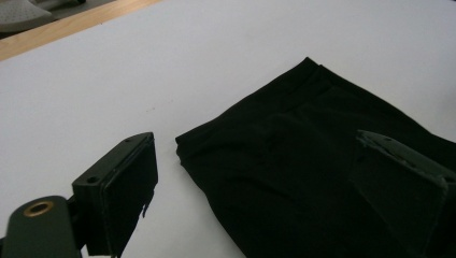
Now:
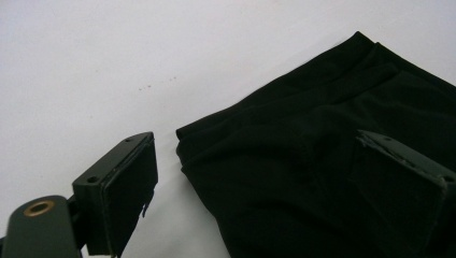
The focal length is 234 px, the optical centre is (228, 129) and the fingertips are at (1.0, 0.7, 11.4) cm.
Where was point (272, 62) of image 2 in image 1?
[244, 84]
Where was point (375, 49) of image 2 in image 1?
[319, 70]
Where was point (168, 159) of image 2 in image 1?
[170, 160]
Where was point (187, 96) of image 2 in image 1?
[182, 113]
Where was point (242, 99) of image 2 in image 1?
[222, 113]
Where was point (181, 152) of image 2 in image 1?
[179, 152]
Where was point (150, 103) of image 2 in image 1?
[154, 121]
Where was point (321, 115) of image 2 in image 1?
[272, 121]
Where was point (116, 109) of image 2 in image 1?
[130, 126]
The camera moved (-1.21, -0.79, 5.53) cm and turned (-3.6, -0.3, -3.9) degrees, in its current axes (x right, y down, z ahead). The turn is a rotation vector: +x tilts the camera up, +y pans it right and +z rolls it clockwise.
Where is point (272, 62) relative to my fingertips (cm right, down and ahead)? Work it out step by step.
Match in image 1: (244, 84)
Lens distortion: small
With the camera's turn undone = (244, 84) rotated by (3.6, 0.3, 3.9) degrees = (249, 70)
Disparity in x = 249 - 272 = -23 px
Pixels from centre = 249 - 228 = 21 px
Depth = (focal length × move right - pixels from centre × move ahead) / disparity = (234 × (-1.21) - 21 × 5.53) / (-23) = (-283.14 - 116.13) / (-23) = -399.27 / (-23) = 17.4 cm
Right of the camera = (x - centre x) × depth / focal length = (272 - 228) × 17.4 / 234 = 3.3 cm
Down from the camera = (y - centre y) × depth / focal length = (62 - 129) × 17.4 / 234 = -5.0 cm
From the fingertips = (right, down, depth) - fingertips = (3.3, -5.0, 17.4) - (1.0, 0.7, 11.4) = (2.3, -5.7, 6.0) cm
If I closed now, would that point be between the fingertips? no
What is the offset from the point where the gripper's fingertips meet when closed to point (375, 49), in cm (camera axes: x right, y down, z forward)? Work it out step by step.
Match in image 1: (319, 70)
Lens distortion: small
With the camera's turn undone = (319, 70) rotated by (3.6, 0.3, 3.9) degrees = (326, 61)
Disparity in x = 326 - 375 = -49 px
Pixels from centre = 326 - 228 = 98 px
Depth = (focal length × move right - pixels from centre × move ahead) / disparity = (234 × (-1.21) - 98 × 5.53) / (-49) = (-283.14 - 541.94) / (-49) = -825.08 / (-49) = 16.8 cm
Right of the camera ≈ 10.7 cm
Down from the camera ≈ -5.7 cm
From the fingertips = (right, down, depth) - fingertips = (10.7, -5.7, 16.8) - (1.0, 0.7, 11.4) = (9.7, -6.4, 5.4) cm
If I closed now, would that point be between the fingertips? no
